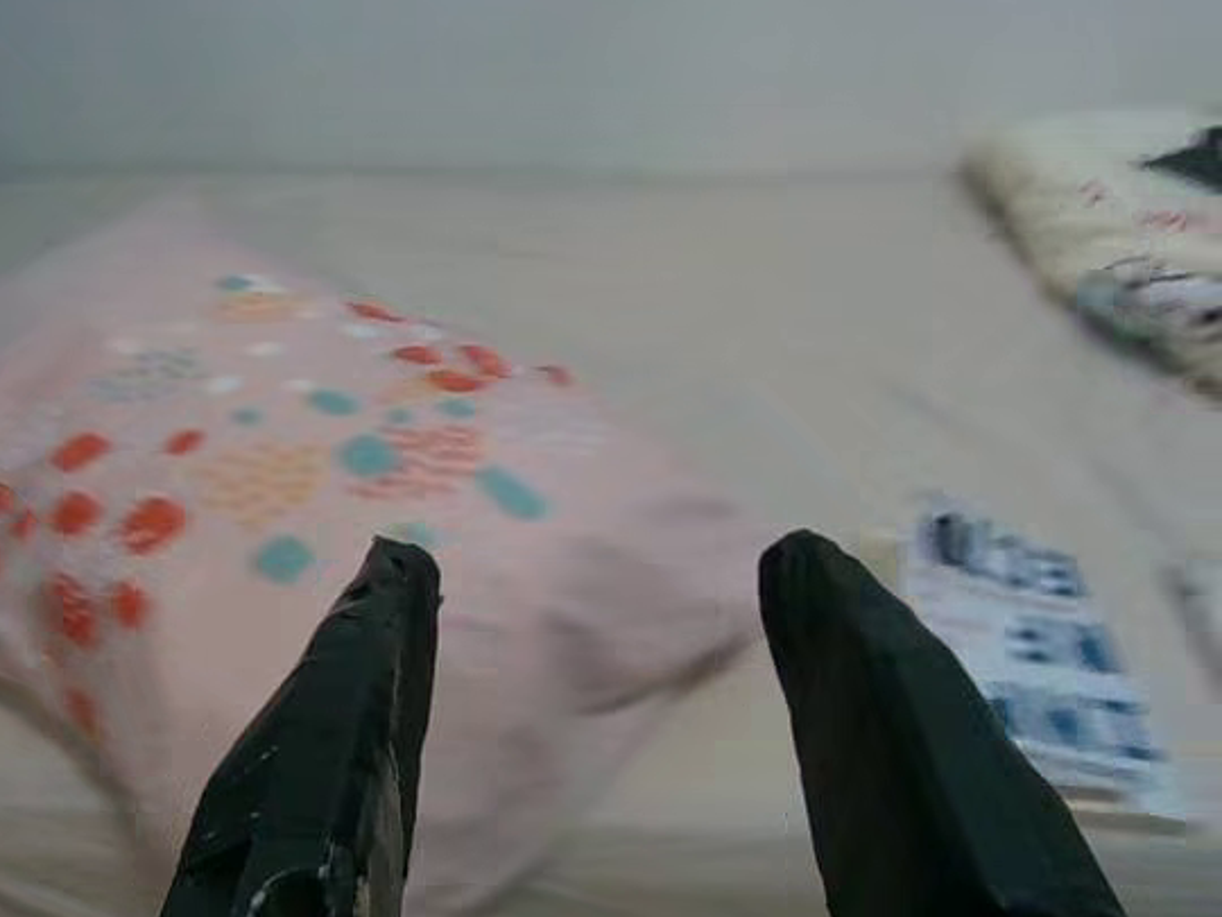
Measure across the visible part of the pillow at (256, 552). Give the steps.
True size ≈ 31.9 cm
Edge pixels: (86, 739), (456, 333)
Size in the image = √((456 − 86)² + (739 − 333)²) = 549 px
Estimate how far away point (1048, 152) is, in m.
0.971
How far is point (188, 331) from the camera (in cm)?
56.6
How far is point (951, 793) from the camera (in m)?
0.066
